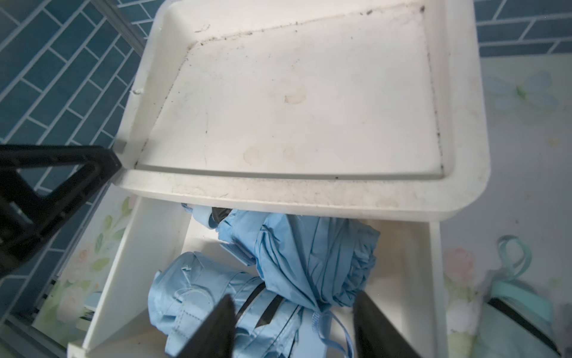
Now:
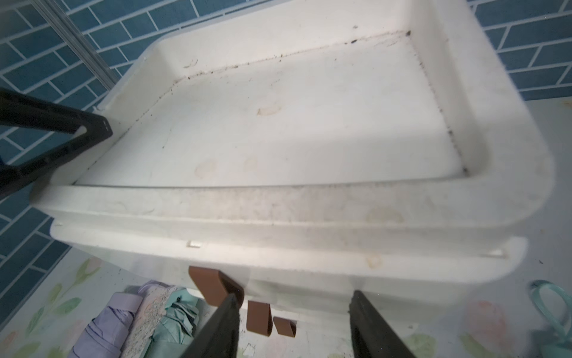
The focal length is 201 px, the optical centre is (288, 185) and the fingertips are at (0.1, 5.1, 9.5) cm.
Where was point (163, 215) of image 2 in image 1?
[236, 197]
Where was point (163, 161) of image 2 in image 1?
[211, 146]
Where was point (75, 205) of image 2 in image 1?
[158, 188]
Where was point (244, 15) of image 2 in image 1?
out of view
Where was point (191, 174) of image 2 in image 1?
[241, 160]
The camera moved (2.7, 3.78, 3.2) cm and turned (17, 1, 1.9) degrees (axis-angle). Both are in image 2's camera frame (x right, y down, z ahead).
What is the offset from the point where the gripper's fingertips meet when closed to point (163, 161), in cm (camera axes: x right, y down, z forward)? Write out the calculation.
Same point in image 1: (211, 146)
Lens distortion: small
Without the rotation = (211, 146) rotated by (-17, -1, -1.9) degrees = (208, 209)
Parallax in y = 209 − 161 = 48 px
Pixels from centre = 209 − 185 = 24 px
Depth = (focal length × move down − pixels from centre × move ahead) / parallax = (201 × 3.78 − 24 × 3.2) / 48 = (759.78 − 76.8) / 48 = 682.98 / 48 = 14.2 cm
Right of the camera = (x − centre x) × depth / focal length = (163 − 288) × 14.2 / 201 = -8.8 cm
Down from the camera = (y − centre y) × depth / focal length = (161 − 185) × 14.2 / 201 = -1.7 cm
From the fingertips = (right, down, depth) − fingertips = (-8.8, -1.7, 14.2) − (0.1, 5.1, 9.5) = (-8.9, -6.8, 4.7) cm
Would closing now pinch that exact spot? no
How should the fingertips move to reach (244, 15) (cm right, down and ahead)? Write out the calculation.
Same point in image 1: out of view, so can't triangulate
Depth ≈ 18.8 cm
Right of the camera ≈ -4.1 cm
Down from the camera ≈ -14.9 cm
From the fingertips = (right, down, depth) − fingertips = (-4.1, -14.9, 18.8) − (0.1, 5.1, 9.5) = (-4.2, -20.0, 9.3) cm
Would closing now pinch that exact spot? no
